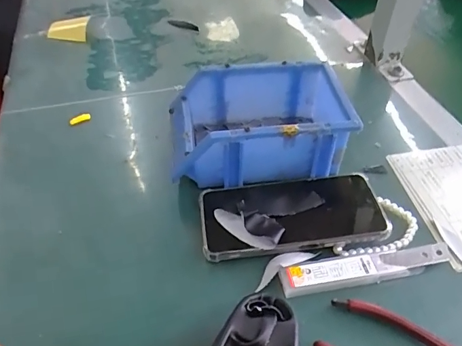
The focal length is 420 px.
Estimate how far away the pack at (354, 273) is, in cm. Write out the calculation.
Edge pixels: (281, 282), (448, 253)
Actual span ≈ 14.5 cm
Apparent span = √((448 - 281)² + (282 - 253)²) = 169 px
Depth = focal length × actual span / apparent span = 420 × 14.5 / 169 = 36.0 cm
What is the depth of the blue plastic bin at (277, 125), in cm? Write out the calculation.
Edge pixels: (171, 131), (361, 119)
Actual span ≈ 20.0 cm
Apparent span = √((361 - 171)² + (131 - 119)²) = 190 px
Depth = focal length × actual span / apparent span = 420 × 20.0 / 190 = 44.2 cm
